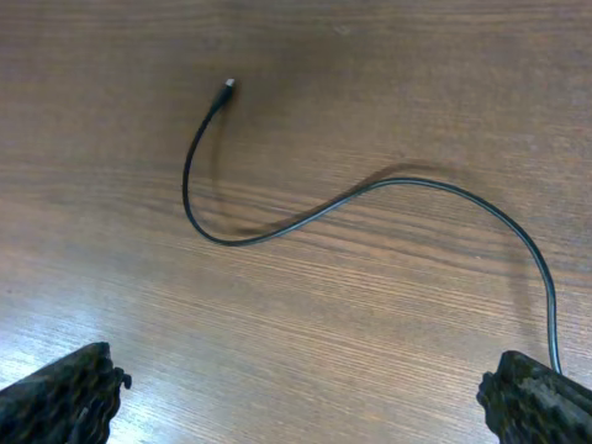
true distance the spot at (180,316) to the spot at (31,254)	181 mm
direct distance the spot at (126,20)–the spot at (366,17)	236 mm
the spot at (73,75) distance to camera	404 mm
farther from camera (the spot at (366,17) vs the spot at (570,139))	The spot at (366,17)
